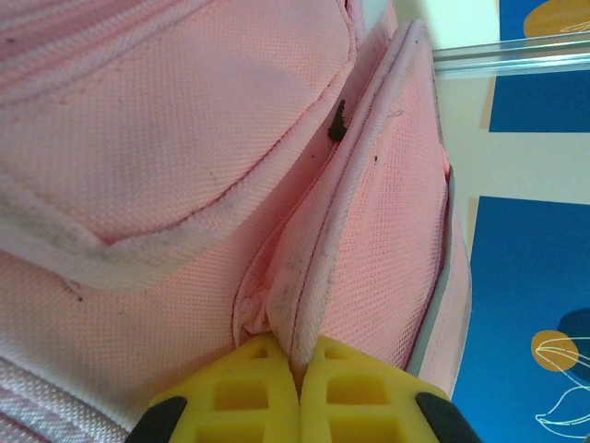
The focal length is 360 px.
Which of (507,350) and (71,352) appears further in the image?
(507,350)

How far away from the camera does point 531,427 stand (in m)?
0.562

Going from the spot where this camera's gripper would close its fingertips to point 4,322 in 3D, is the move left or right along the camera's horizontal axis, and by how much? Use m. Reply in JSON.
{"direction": "left", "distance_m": 0.049}

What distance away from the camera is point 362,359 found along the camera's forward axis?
0.076m

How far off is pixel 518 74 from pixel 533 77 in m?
0.022

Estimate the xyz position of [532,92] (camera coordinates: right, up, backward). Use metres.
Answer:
(0.389, 0.210, -0.589)

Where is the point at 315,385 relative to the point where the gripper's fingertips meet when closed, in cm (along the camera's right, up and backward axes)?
(0.2, 0.4, 2.7)

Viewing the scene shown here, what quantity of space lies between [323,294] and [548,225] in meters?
0.627

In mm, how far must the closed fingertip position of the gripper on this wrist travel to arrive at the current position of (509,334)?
619

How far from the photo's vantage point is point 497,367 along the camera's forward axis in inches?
23.17

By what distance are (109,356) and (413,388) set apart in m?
0.057

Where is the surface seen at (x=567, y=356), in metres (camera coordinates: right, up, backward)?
(0.414, -0.207, -0.547)

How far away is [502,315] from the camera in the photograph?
590 mm

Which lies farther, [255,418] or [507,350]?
[507,350]

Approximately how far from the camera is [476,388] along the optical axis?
1.971 feet

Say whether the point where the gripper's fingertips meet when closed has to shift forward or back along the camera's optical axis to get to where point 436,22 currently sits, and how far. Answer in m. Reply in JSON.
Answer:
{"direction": "forward", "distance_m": 0.459}

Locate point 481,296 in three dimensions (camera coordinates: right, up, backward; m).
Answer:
(0.314, -0.128, -0.607)

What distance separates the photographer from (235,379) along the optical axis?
7.1 cm

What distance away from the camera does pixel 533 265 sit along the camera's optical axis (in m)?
0.575

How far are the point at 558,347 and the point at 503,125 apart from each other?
364 mm

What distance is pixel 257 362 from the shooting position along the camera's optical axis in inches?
3.00

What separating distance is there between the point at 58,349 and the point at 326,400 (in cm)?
4.8

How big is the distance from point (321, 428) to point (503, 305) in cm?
64.2

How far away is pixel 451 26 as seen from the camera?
55.5cm

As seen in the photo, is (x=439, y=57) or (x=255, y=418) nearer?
(x=255, y=418)
